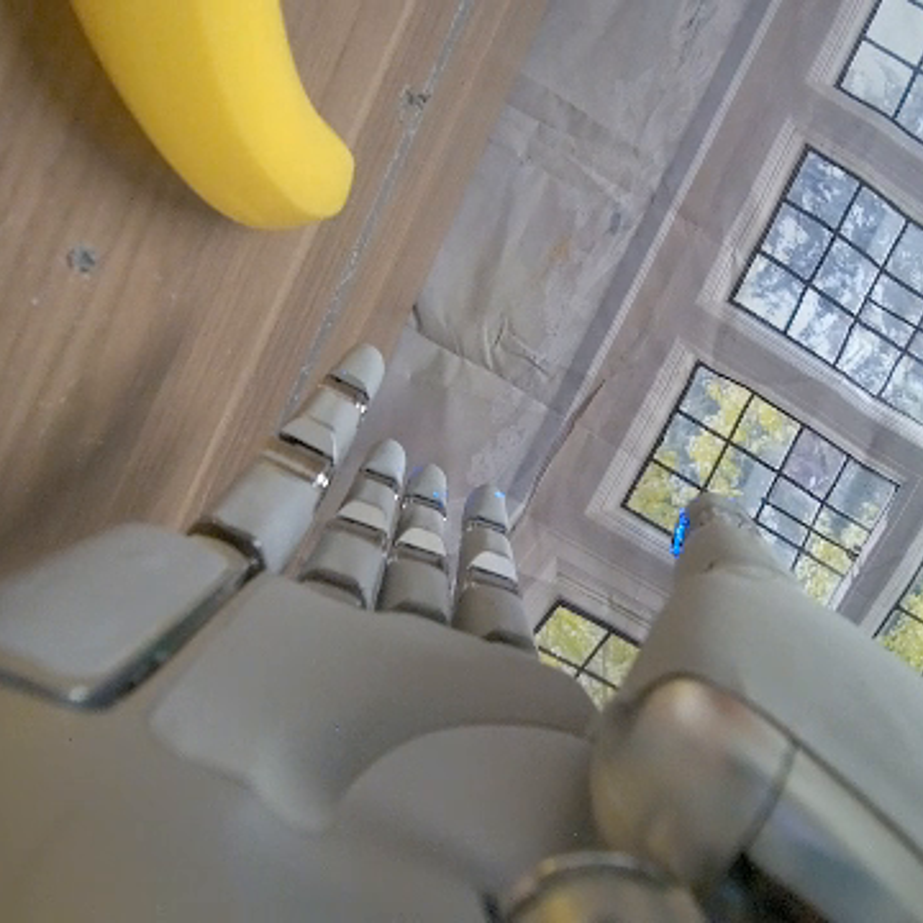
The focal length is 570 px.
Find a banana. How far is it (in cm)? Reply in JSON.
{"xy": [193, 52], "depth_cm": 10.0}
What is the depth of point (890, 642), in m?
0.64
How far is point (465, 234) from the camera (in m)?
0.59
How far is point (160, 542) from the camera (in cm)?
7.7
